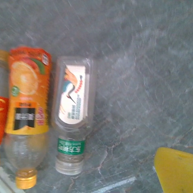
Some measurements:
- nearest to gripper (the juice bottle @ (26,120) | the white-label bottle @ (72,116)): The white-label bottle.
